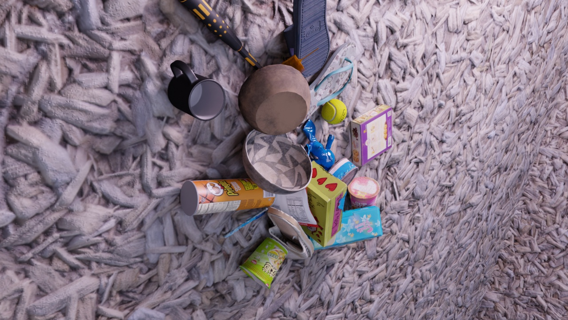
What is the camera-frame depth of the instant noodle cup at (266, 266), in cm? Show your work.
Opposite edges: (279, 243), (252, 279)
Actual span parallel to the image plane ≈ 11.9 cm
Span in pixels = sqrt((279 - 252)^2 + (279 - 243)^2) = 45 px
Focal length ≈ 410 px
Depth = focal length * actual span / span in pixels = 410 * 11.9 / 45 = 108.4 cm
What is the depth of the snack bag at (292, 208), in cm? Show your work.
Opposite edges: (275, 195), (316, 226)
Actual span parallel to the image plane ≈ 13.2 cm
Span in pixels = sqrt((316 - 275)^2 + (226 - 195)^2) = 51 px
Depth = focal length * actual span / span in pixels = 410 * 13.2 / 51 = 106.1 cm
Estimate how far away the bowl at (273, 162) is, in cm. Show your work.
Opposite edges: (242, 161), (311, 161)
Actual span parallel to the image plane ≈ 16.0 cm
Span in pixels = 311 - 242 = 69 px
Depth = focal length * actual span / span in pixels = 410 * 16.0 / 69 = 95.1 cm
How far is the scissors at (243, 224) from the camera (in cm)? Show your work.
Opposite edges: (224, 237), (267, 209)
Actual span parallel to the image plane ≈ 12.7 cm
Span in pixels = sqrt((267 - 224)^2 + (237 - 209)^2) = 51 px
Depth = focal length * actual span / span in pixels = 410 * 12.7 / 51 = 102.1 cm
